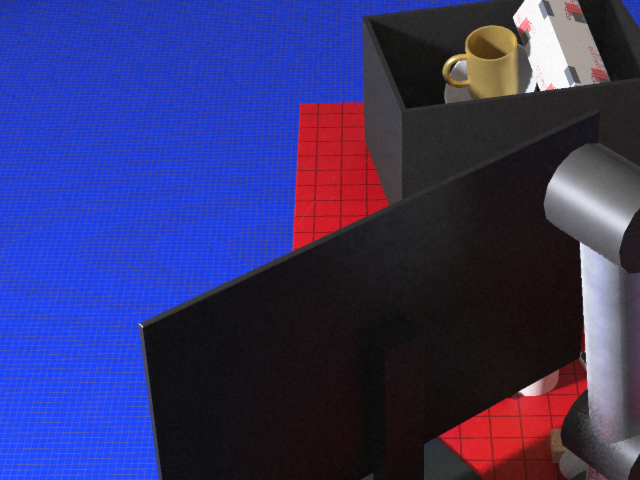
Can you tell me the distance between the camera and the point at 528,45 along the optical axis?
244.6 cm

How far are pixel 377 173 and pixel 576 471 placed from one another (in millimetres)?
687

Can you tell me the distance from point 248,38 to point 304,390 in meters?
2.911

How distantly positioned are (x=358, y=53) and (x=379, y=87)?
213.7 cm

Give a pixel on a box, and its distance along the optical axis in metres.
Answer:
(559, 44), 2.377 metres

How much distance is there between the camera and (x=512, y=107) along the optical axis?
2.317 meters

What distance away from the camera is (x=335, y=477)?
1.923m

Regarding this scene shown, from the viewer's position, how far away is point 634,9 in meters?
4.683

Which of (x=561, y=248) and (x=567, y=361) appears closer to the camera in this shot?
(x=561, y=248)

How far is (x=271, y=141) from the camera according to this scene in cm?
423.6

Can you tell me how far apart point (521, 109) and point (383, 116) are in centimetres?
21.5

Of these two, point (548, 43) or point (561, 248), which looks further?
point (548, 43)

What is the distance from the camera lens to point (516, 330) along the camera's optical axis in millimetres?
1994

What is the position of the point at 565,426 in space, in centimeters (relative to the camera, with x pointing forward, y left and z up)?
(190.7, -27.5, -20.9)

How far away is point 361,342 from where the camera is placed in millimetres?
1830

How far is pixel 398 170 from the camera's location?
7.788ft

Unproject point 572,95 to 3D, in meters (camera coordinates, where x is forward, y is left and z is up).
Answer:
(2.324, -0.345, 0.198)

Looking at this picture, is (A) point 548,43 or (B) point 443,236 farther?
(A) point 548,43
